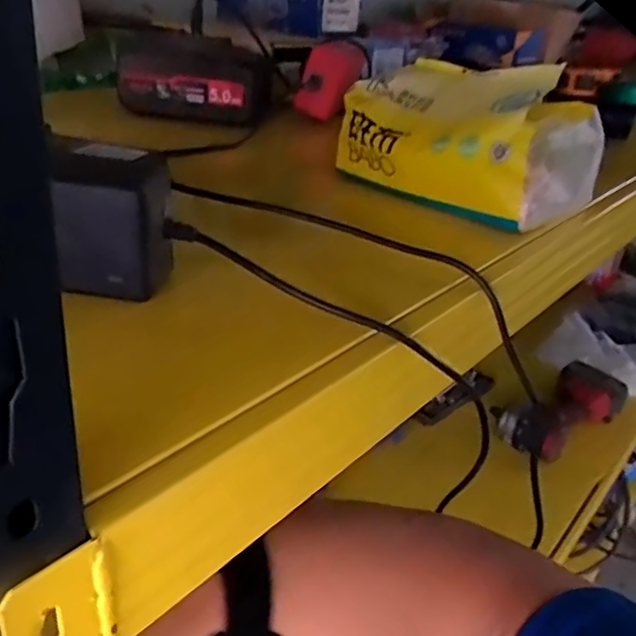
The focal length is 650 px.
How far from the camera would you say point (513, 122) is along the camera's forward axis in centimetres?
33.6

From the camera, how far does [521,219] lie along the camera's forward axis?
1.140 feet

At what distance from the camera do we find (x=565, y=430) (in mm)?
1106

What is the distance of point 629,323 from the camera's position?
1509 mm

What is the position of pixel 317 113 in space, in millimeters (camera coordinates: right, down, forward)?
(0, -174, 555)

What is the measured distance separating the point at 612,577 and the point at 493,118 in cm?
164.3

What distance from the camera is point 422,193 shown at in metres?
0.382

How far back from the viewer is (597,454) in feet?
3.612

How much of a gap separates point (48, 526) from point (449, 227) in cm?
28.9

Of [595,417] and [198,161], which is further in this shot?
[595,417]

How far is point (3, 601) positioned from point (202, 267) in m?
0.153

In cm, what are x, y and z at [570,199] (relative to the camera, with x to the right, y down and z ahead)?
(14.3, -6.7, 36.7)

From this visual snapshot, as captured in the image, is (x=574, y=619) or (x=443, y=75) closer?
(x=574, y=619)

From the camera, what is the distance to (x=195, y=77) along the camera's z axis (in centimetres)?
51.6

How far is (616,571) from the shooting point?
1640 millimetres

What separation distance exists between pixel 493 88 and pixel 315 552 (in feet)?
0.880

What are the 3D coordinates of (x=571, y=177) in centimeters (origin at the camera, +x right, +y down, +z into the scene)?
(13.9, -7.7, 35.7)

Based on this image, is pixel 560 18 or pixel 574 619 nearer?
pixel 574 619

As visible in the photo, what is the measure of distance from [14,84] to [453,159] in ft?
0.910

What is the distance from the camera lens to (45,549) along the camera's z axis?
0.475 ft

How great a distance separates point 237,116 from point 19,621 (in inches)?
17.70

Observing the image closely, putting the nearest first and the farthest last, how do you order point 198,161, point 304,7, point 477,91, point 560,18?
point 477,91, point 198,161, point 304,7, point 560,18

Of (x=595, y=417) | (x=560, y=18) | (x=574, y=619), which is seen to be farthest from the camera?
(x=595, y=417)
